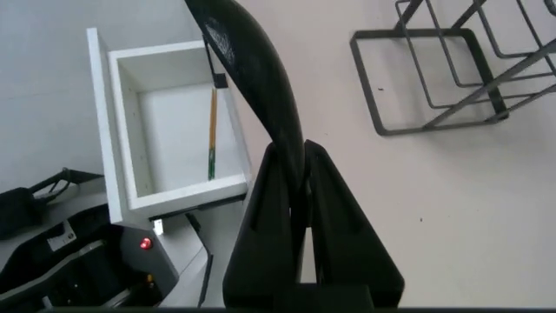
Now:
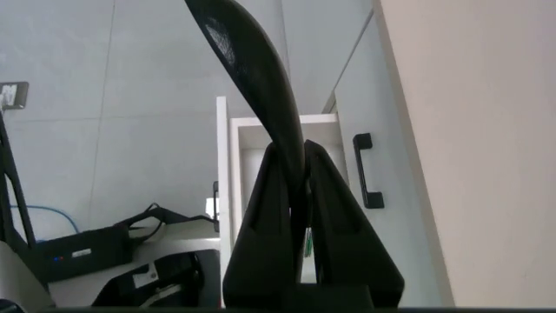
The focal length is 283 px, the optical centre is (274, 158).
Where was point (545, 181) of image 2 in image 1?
[313, 13]
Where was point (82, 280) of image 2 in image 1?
out of view
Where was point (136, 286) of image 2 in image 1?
[53, 249]
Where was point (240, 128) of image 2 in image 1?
[120, 61]
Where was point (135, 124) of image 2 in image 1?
[39, 102]
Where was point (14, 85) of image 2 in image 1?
out of view
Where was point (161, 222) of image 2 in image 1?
[68, 182]
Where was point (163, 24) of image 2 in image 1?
out of view
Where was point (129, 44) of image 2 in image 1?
[16, 21]
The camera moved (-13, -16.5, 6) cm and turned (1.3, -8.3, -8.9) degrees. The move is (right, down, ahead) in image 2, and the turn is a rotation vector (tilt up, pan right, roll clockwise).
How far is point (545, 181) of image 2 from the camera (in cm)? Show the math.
In image 1: (313, 13)
Lens distortion: small
Without the rotation = (313, 13) rotated by (-1.3, 8.3, 8.9) degrees = (377, 27)
Shift in x = 377 - 545 = -168 px
Pixels from centre = 377 - 274 = 103 px
Depth = (focal length * move right - pixels from centre * move ahead) / shift = (283 * (-13) - 103 * 6) / (-168) = (-3679 - 618) / (-168) = -4297 / (-168) = 25.6 cm
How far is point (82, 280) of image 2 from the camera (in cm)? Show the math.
In image 1: out of view, so can't triangulate
Estimated depth ≈ 68.3 cm
